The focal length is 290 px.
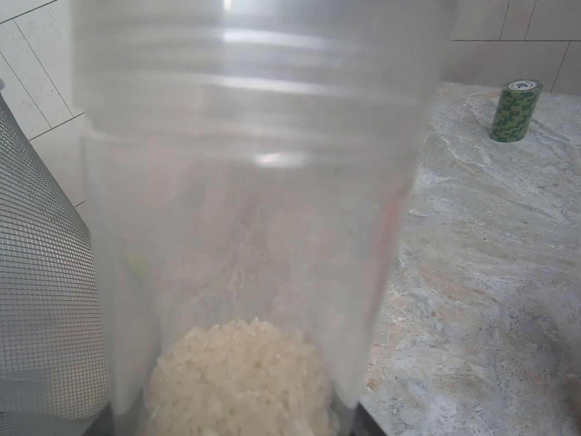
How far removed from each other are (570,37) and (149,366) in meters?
0.77

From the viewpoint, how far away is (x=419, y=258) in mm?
360

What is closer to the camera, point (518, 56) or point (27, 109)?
point (27, 109)

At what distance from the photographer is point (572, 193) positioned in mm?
398

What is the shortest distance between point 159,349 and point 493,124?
0.55 m

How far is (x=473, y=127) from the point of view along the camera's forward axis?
0.52 meters

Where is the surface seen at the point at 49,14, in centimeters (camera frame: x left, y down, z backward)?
(33.6, -26.8, -36.0)

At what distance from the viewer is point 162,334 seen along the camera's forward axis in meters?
0.07

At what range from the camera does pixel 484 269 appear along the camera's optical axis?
1.117 feet

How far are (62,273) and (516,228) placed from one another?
0.45m

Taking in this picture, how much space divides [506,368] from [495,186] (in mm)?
227

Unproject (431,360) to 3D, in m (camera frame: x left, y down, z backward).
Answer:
(-0.119, 0.118, -0.282)

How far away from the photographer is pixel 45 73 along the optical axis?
0.38 metres

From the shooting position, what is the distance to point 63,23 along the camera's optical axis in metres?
0.37

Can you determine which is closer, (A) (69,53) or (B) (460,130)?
(A) (69,53)

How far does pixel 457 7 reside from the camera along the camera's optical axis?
670 mm

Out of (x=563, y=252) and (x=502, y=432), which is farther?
(x=563, y=252)
